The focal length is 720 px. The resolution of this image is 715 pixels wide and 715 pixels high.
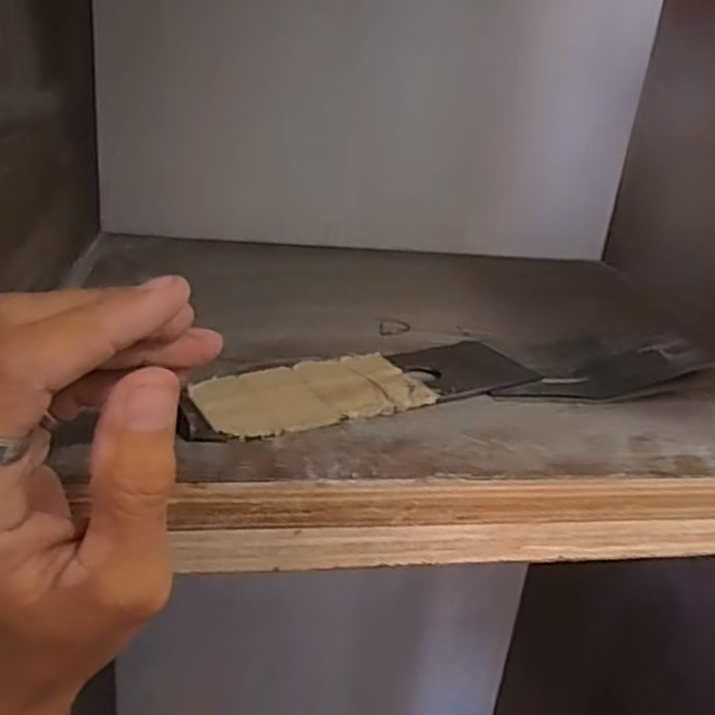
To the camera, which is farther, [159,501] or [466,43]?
[466,43]

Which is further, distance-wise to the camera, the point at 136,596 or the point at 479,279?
the point at 479,279

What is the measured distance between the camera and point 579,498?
0.281m

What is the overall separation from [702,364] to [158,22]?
40.6 cm

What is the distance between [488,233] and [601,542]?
0.329 m

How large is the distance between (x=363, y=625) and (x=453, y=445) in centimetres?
50.1

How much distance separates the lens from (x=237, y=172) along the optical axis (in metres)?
0.527

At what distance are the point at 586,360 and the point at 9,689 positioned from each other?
286 millimetres

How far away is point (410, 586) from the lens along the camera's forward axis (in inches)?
28.49

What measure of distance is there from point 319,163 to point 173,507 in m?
0.349

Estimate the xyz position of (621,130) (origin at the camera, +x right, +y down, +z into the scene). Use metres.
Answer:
(0.208, -0.178, 0.559)

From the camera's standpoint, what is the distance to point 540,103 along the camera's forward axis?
1.789 ft

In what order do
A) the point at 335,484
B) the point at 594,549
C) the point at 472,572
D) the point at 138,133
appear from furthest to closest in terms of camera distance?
the point at 472,572 > the point at 138,133 > the point at 594,549 > the point at 335,484

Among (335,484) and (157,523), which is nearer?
(157,523)

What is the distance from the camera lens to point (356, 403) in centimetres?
30.7

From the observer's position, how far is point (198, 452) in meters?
0.268

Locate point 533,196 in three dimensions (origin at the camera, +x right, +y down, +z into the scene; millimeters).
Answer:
(140, -128, 568)

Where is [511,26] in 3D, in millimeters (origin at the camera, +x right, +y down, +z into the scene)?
(113, -242, 522)

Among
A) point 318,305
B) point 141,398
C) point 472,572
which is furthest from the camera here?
point 472,572

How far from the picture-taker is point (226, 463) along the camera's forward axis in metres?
0.260

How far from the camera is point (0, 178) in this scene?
0.283 meters

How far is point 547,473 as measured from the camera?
0.276 m
